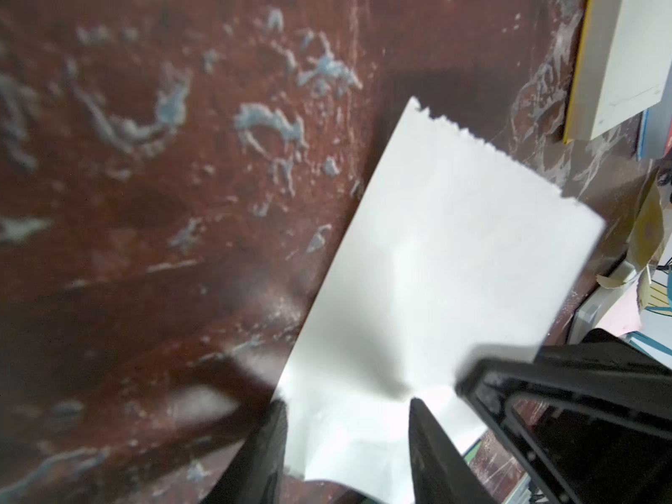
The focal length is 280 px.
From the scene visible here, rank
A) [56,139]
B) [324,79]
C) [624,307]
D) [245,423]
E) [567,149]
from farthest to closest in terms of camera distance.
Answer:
[624,307]
[567,149]
[245,423]
[324,79]
[56,139]

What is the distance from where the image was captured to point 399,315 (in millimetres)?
102

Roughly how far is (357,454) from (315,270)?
8.4cm

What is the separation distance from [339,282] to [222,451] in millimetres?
62

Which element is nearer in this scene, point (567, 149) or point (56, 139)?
point (56, 139)

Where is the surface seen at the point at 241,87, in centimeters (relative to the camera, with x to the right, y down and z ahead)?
(-2.0, -3.3, 6.1)

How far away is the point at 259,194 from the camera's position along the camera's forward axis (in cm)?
7.1

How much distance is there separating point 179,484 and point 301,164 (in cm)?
9.5

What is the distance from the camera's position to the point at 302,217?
3.11 inches

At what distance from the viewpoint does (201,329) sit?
7.4cm

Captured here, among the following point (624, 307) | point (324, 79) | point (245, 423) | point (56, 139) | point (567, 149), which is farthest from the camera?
point (624, 307)

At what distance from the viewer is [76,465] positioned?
6.8 centimetres

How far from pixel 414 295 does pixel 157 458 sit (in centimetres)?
8.9

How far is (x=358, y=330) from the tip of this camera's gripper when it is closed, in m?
0.025

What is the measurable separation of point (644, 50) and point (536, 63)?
7.6cm

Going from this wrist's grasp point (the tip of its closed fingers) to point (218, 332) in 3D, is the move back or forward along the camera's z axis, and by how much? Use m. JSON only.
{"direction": "back", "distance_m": 0.019}

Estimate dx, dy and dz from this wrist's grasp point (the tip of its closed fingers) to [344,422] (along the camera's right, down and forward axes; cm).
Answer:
(0.0, 1.2, 1.4)

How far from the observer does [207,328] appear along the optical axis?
0.074 meters

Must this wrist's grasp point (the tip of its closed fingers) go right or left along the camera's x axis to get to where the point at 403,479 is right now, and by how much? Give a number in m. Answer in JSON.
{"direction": "right", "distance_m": 0.029}

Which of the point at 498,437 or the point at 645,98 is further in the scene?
the point at 645,98

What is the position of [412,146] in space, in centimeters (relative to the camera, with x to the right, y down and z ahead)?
(2.5, -3.2, 8.9)

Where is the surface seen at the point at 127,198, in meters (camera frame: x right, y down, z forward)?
(-0.041, -0.010, 0.057)

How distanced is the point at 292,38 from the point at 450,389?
124mm

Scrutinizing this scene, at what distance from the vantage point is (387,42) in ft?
0.248

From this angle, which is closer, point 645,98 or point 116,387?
point 116,387

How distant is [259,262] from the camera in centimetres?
7.6

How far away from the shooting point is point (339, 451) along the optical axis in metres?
0.114
